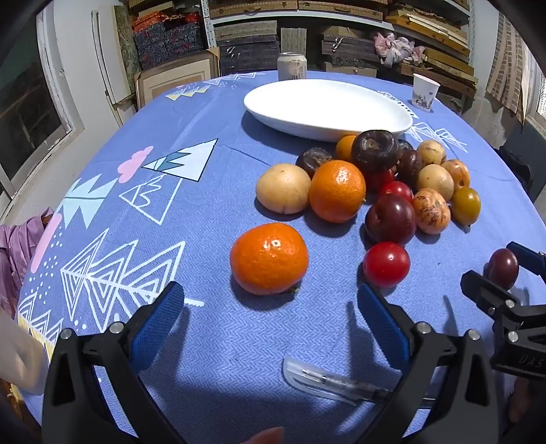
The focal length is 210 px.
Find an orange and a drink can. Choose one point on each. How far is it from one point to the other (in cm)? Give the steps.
Orange: at (270, 256), depth ≈ 10.5 cm
Drink can: at (290, 65), depth ≈ 34.4 cm
Difference in the image plane ≈ 35.2 cm
Depth difference = 34.4 - 10.5 = 23.9 cm
Total distance = √(difference in the image plane² + depth difference²) = √(35.2² + 23.9²) = 42.5 cm
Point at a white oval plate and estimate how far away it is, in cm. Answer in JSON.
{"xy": [323, 110], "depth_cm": 29.8}
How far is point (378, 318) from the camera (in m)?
0.080
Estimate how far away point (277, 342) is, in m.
0.112
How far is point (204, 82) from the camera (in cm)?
51.3
